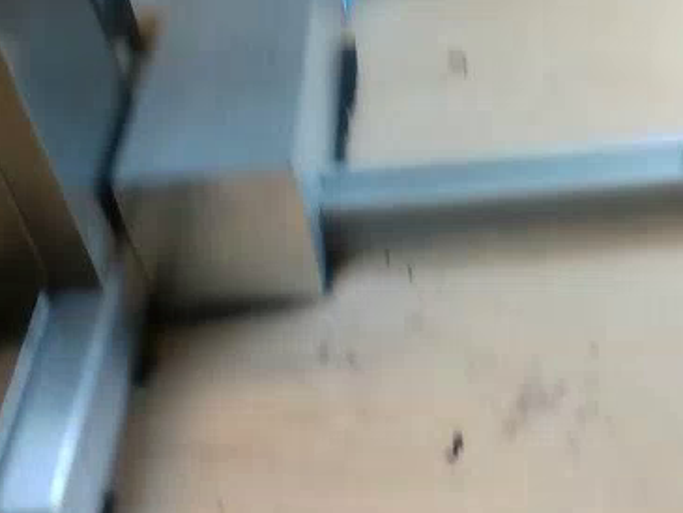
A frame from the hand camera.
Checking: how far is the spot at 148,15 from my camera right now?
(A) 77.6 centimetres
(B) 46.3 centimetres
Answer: A
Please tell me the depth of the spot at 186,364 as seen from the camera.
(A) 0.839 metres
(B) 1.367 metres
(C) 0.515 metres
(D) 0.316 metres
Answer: C
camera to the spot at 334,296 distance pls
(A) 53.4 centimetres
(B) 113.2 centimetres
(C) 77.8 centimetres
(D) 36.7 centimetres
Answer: A
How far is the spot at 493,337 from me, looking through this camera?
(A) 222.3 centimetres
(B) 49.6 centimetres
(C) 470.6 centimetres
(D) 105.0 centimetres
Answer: B
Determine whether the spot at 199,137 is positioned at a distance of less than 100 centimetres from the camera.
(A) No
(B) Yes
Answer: B
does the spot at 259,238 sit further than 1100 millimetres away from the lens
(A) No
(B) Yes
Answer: A
